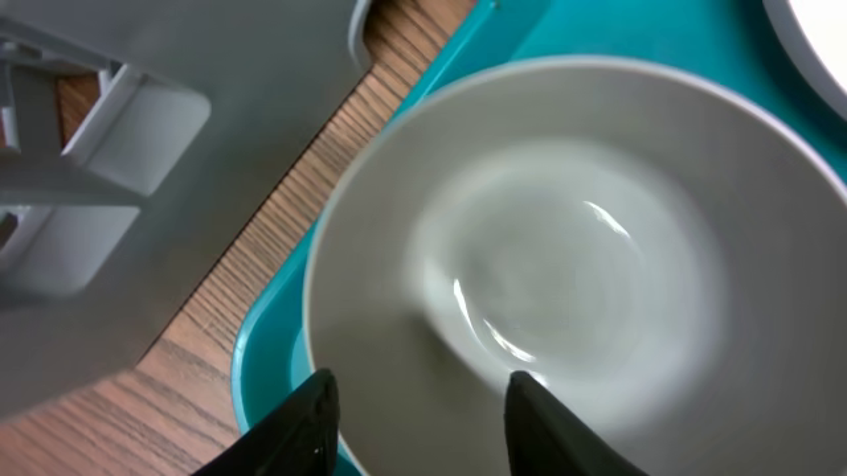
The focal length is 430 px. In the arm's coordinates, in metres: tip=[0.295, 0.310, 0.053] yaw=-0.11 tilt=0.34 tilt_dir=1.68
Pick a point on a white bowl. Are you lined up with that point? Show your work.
White bowl: at (584, 225)
Going straight down, the gripper lands at: (428, 341)
Error right in the image ≈ 0.046 m
Error up in the image ≈ 0.034 m
Image right, in the arm's axes = (cos(yaw), sin(yaw)) = (cos(-0.11), sin(-0.11)) = (0.994, -0.110)
Image up, in the arm's axes = (-sin(yaw), cos(yaw)) = (0.110, 0.994)
Move = error right × image right + error up × image up = 0.046 × (0.994, -0.110) + 0.034 × (0.110, 0.994) = (0.049, 0.029) m
Target = tip + move = (0.295, 0.310) + (0.049, 0.029) = (0.344, 0.339) m
Length of the move = √(0.049² + 0.029²) = 0.057 m
Lined up (within 0.02 m)? 0.057 ≥ 0.02, so no
